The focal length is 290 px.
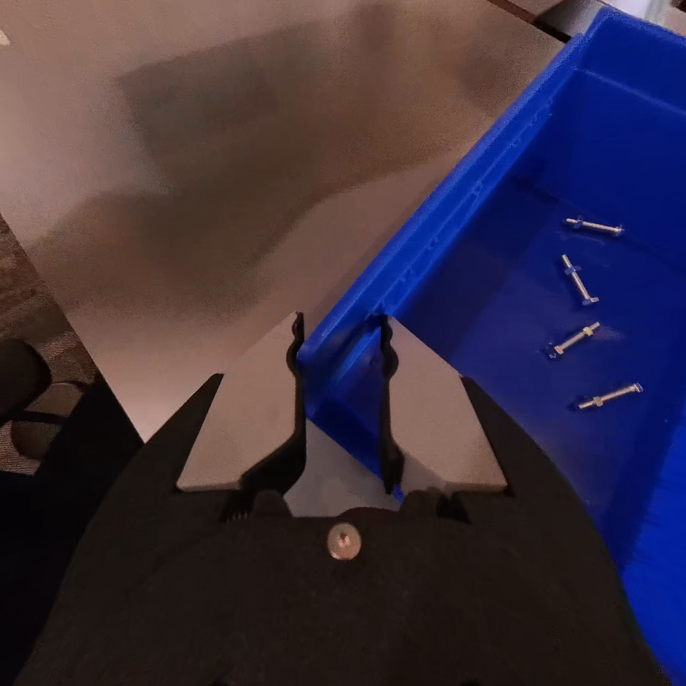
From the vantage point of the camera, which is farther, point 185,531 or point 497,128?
point 497,128

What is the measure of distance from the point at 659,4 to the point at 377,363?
0.41 meters

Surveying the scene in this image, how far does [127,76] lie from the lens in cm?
29.9

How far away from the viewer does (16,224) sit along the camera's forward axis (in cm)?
23.5

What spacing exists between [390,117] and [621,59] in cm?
17.4

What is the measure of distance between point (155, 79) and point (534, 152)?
374 mm

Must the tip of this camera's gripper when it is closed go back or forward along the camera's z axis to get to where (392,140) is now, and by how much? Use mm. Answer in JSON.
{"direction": "forward", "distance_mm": 124}

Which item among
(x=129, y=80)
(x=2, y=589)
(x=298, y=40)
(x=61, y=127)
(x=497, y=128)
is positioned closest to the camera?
(x=497, y=128)

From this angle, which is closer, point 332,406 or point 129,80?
point 332,406

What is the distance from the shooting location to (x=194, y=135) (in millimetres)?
273

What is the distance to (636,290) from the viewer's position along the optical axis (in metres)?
0.21

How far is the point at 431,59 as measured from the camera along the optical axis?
32.0cm

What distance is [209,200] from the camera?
248mm

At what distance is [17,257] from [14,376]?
1.31 metres

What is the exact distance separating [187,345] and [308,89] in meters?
0.29

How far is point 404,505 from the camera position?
0.06m

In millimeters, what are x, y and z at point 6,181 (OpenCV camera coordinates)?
(-291, -140, 250)

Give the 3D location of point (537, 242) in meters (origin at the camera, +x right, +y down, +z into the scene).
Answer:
(0.155, -0.080, 0.229)

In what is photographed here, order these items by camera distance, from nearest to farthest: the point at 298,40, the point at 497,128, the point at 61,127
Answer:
1. the point at 497,128
2. the point at 61,127
3. the point at 298,40

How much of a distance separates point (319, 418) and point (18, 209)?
315 mm

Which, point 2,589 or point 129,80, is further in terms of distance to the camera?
point 129,80

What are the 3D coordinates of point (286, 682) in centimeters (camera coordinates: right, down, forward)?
(-0.7, 4.3, 3.6)

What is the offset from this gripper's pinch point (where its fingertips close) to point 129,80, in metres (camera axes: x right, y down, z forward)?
(-0.219, -0.256, 0.144)

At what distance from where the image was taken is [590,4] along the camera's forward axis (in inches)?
14.37

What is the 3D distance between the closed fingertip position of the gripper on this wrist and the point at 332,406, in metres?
0.05

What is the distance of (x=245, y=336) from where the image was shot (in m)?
0.21

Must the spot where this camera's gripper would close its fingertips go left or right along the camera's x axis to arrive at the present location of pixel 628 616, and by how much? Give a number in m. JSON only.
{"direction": "right", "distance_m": 0.045}
